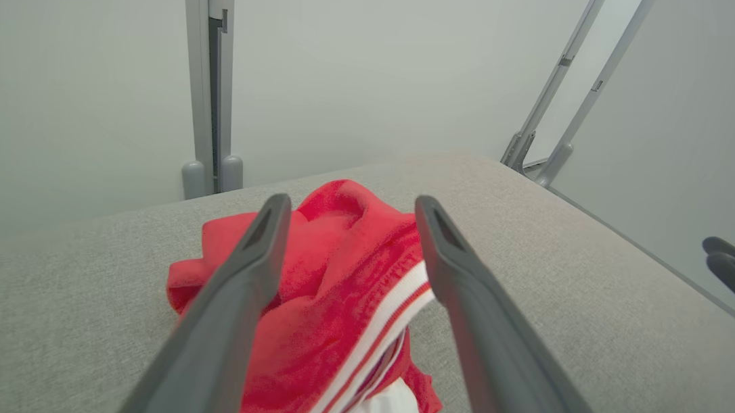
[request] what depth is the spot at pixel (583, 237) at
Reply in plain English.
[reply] I'd say 44.9 centimeters.
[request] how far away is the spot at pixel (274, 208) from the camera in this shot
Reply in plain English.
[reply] Estimated at 9.0 centimeters.
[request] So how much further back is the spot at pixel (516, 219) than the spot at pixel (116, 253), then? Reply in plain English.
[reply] Around 17.1 centimeters deeper.
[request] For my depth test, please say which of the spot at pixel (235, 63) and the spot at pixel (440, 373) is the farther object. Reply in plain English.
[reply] The spot at pixel (235, 63) lies farther out.
